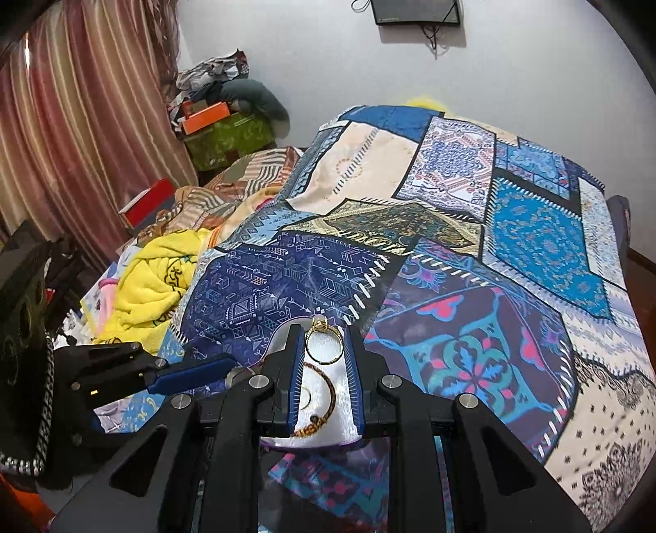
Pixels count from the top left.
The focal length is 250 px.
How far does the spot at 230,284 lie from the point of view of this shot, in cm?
~25.9 cm.
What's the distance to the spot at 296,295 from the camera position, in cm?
~22.6 cm.
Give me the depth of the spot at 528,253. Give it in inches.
~11.3 in.
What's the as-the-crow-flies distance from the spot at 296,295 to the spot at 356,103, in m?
~1.361 m.
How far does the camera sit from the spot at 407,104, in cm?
~103.9 cm.
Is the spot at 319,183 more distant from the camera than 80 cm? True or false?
False.
